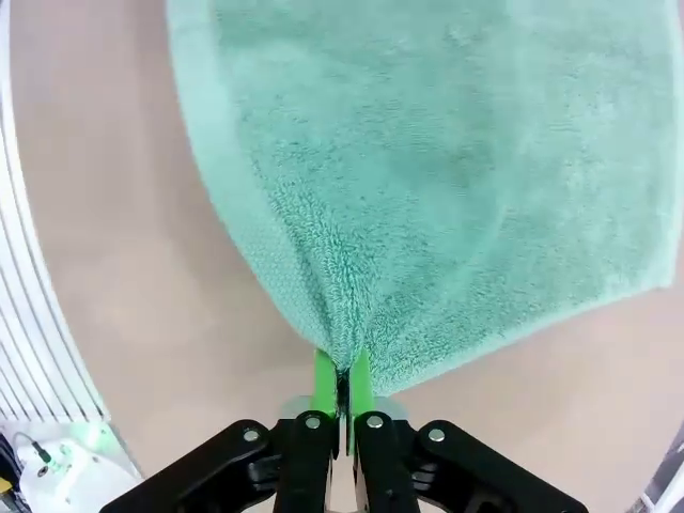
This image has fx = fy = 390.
**Question:** Where along the depth axis is the surface at x=605, y=440, counting from the camera?
1) 16 cm
2) 30 cm
**Answer:** 2

**Question:** From where this photo was taken, how far away is the bunched cloth at pixel x=449, y=160?
1) 16 cm
2) 7 cm
3) 36 cm
**Answer:** 1

**Question:** does the surface at x=611, y=398 sit closer to the lens than the surface at x=577, y=77 does
1) Yes
2) No
**Answer:** 2

**Question:** Tell me how much more distant the surface at x=40, y=430 is than the surface at x=191, y=197.
1) 14 cm
2) 19 cm
3) 9 cm
**Answer:** 2

